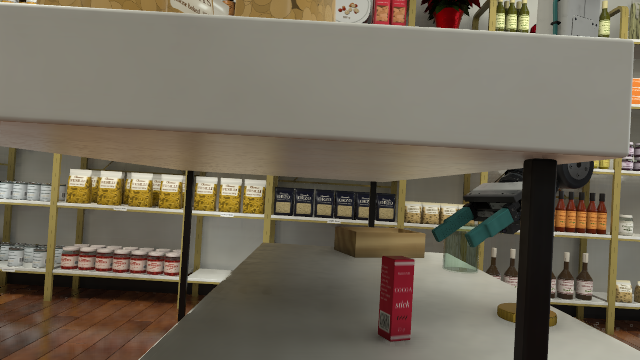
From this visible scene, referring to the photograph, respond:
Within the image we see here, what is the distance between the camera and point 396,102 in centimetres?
31.8

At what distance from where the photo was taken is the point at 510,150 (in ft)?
1.050

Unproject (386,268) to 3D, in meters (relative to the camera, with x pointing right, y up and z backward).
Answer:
(0.083, -0.110, -0.564)

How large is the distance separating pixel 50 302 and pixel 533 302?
2873mm

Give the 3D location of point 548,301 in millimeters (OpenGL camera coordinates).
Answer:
(180, -96, -356)

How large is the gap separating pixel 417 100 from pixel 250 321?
403 millimetres

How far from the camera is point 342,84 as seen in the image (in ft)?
1.046

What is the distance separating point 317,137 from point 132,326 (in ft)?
7.471

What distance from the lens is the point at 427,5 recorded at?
9.842 ft

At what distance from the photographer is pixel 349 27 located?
12.58 inches

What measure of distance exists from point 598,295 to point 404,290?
2838 mm

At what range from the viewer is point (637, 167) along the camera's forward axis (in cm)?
266.7

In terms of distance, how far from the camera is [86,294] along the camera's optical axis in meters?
2.804

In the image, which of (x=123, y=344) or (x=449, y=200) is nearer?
(x=123, y=344)

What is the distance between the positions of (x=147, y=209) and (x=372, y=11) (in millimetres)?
1806

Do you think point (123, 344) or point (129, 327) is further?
point (129, 327)

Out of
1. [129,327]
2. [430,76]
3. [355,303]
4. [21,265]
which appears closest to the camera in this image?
[430,76]

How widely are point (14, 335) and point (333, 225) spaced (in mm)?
1783

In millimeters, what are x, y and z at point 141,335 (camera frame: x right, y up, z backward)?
(-841, -733, -2132)

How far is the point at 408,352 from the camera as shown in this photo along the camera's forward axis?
20.31 inches

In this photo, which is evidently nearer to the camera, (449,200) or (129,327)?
(129,327)

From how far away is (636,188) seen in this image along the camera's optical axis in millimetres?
2977

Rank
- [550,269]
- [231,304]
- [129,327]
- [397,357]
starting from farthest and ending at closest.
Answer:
[129,327] → [231,304] → [397,357] → [550,269]
